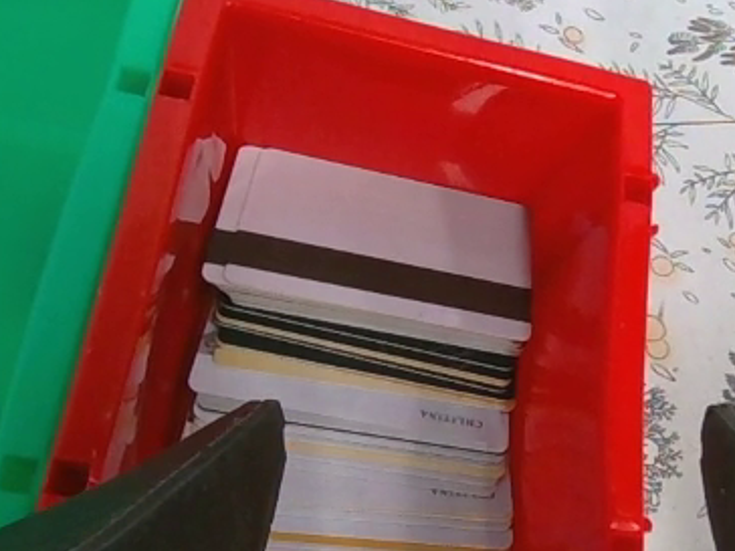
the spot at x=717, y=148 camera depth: 31.3 centimetres.
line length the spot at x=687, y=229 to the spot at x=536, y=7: 10.3 centimetres.
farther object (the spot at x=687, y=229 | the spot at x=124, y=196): The spot at x=687, y=229.
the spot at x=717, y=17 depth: 33.8 centimetres.
